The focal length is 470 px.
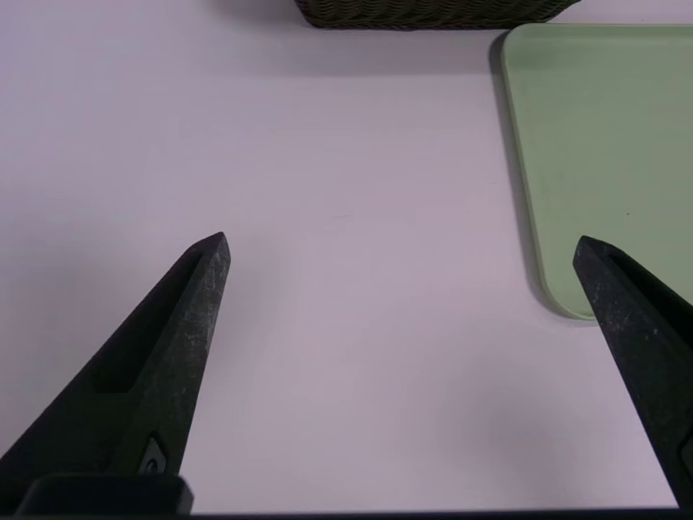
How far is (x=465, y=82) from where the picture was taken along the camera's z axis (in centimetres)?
39.9

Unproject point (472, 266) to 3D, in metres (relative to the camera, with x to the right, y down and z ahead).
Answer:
(0.097, 0.005, 0.352)

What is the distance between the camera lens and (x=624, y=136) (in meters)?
0.384

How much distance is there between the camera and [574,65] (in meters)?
0.404

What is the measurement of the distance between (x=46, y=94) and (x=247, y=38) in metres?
0.167

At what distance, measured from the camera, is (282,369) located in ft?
1.071

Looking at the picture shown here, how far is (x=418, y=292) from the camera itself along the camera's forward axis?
345mm

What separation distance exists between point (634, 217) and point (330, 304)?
25.5 cm

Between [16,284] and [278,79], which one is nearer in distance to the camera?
[16,284]

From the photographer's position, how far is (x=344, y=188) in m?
0.367

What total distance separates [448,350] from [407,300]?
0.154 ft

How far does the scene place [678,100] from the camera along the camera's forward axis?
396 mm

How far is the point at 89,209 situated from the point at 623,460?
0.427 meters

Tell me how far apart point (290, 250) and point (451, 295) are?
0.410 feet

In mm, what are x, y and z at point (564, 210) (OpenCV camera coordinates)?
(175, -40, 364)

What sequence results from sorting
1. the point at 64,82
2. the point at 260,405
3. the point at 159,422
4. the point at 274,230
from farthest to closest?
the point at 64,82
the point at 274,230
the point at 260,405
the point at 159,422

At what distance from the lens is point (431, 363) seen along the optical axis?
0.330m

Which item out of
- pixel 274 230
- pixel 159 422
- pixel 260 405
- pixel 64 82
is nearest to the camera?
pixel 159 422

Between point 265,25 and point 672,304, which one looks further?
point 265,25

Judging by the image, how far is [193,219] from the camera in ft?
1.169

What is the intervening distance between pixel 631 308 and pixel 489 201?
28.4 centimetres

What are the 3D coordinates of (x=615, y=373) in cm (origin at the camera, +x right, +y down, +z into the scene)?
(19.8, 8.3, 33.0)

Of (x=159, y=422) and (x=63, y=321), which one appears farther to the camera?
(x=63, y=321)
